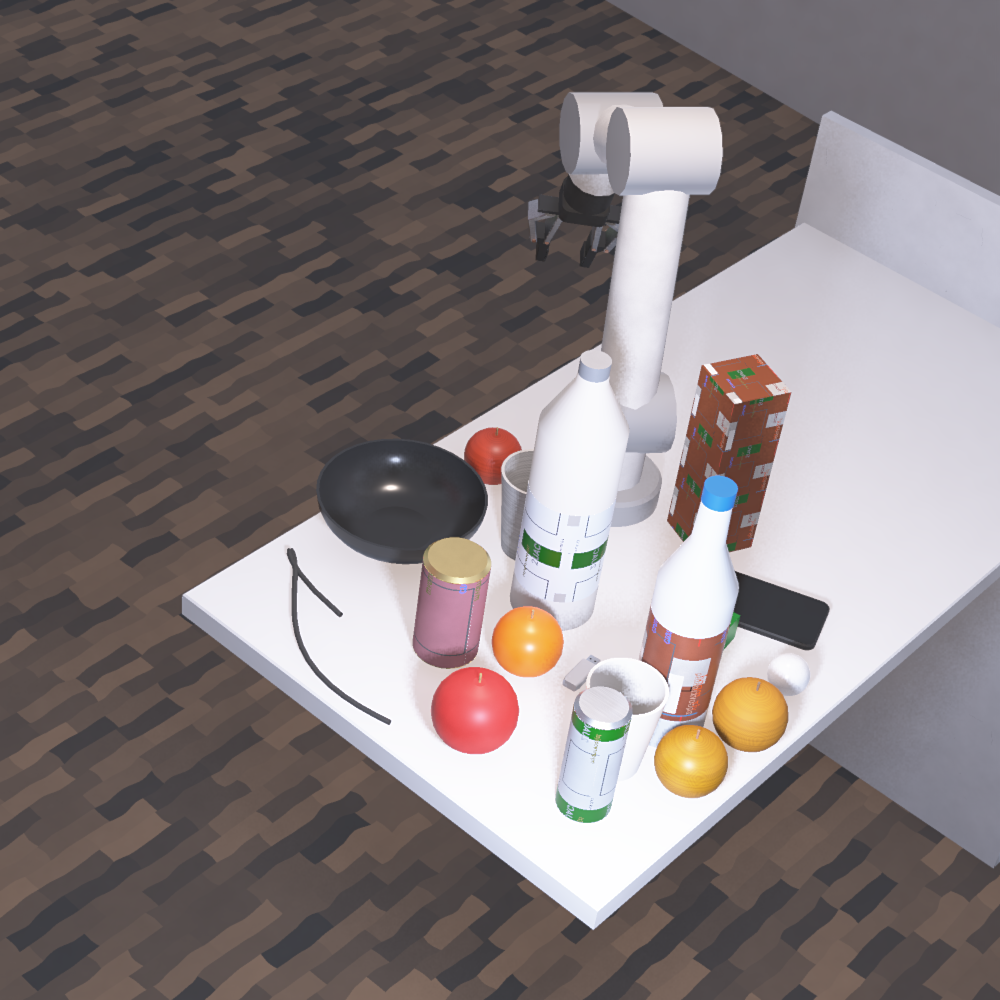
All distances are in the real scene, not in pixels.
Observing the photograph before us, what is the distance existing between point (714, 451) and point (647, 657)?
28.5 centimetres

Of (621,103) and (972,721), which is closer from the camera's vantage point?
(621,103)

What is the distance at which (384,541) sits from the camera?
2.23 metres

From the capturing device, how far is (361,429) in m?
3.71

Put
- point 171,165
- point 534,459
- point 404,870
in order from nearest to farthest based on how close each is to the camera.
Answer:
point 534,459
point 404,870
point 171,165

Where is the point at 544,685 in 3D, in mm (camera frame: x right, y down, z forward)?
(44, 183, 2103)

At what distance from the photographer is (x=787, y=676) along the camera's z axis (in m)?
2.10

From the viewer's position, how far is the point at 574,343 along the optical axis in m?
3.98

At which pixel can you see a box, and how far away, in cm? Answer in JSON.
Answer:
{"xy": [731, 443], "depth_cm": 217.5}

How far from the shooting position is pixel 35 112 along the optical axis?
437.2 centimetres

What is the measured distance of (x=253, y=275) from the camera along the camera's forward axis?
4.02 metres

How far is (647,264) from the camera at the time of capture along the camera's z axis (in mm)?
2128

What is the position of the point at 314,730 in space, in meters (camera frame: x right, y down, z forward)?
(-0.274, 0.341, 3.151)

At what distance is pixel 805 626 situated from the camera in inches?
86.70

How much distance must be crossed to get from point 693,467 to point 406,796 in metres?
1.01

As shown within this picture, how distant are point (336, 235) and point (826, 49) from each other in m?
1.22

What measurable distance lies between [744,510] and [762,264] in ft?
1.89

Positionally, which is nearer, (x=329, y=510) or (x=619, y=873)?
(x=619, y=873)
